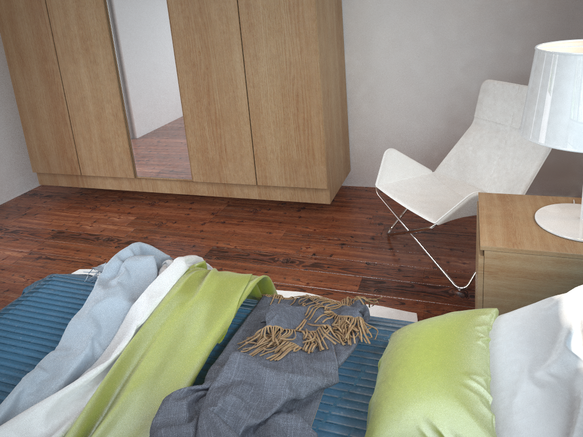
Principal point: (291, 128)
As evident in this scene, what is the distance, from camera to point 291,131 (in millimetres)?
2816

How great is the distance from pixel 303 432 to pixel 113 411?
0.47 m

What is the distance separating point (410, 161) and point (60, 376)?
1.91m

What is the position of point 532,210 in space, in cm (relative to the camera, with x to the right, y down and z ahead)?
(85, 29, 176)

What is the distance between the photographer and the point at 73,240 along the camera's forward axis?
117 inches

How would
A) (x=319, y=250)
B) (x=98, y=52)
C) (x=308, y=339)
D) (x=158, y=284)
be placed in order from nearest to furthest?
(x=308, y=339)
(x=158, y=284)
(x=319, y=250)
(x=98, y=52)

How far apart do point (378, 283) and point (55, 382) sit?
4.63 ft

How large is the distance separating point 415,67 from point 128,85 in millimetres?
1795

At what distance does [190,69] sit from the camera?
292 cm

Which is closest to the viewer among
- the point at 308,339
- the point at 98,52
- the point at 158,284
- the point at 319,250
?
the point at 308,339

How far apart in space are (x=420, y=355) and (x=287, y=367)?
0.35 metres

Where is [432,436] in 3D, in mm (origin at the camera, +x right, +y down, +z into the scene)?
(281, 615, 991)

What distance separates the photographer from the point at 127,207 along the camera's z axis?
3.39 m

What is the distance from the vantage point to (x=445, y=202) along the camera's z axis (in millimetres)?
2406

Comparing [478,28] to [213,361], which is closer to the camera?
[213,361]

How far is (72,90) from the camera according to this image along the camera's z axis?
325cm

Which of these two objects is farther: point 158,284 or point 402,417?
point 158,284

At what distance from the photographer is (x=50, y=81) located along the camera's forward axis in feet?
10.8

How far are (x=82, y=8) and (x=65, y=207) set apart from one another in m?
1.40

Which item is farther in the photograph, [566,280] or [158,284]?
[158,284]

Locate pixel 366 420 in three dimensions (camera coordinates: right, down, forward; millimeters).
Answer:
(185, 721, 1226)

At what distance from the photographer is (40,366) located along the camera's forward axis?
1.40 meters

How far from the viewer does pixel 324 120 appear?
2.76 metres
